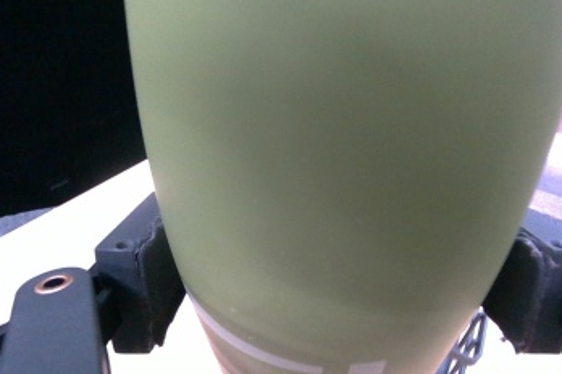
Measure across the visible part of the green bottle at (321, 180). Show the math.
Actual size ≈ 5.9 cm
Edge pixels: (154, 180), (536, 180)
Size in pixels = 536 - 154 = 382 px
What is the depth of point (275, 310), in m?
0.059
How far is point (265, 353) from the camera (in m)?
0.067
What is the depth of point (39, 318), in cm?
5.5
